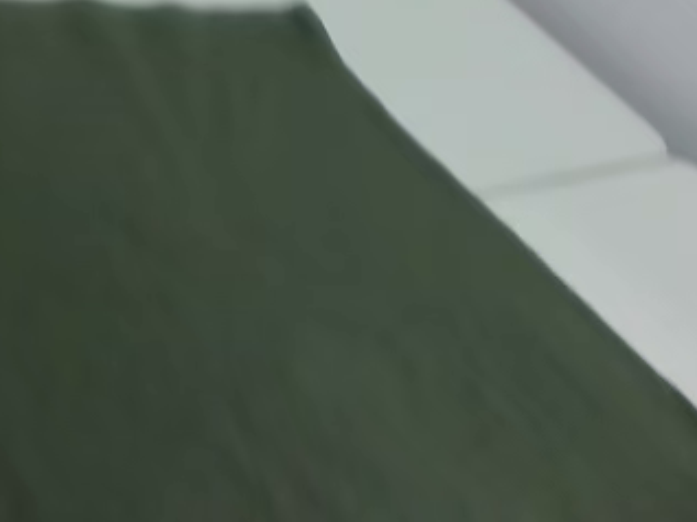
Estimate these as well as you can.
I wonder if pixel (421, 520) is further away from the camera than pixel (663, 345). No
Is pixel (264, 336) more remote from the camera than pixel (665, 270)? No
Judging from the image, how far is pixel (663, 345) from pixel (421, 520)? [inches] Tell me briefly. Just about 10 in.
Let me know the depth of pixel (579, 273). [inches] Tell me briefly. 28 in, roughly.
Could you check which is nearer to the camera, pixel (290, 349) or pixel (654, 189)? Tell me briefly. Pixel (290, 349) is closer to the camera.
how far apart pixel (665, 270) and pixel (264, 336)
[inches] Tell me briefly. They're about 13 in apart.
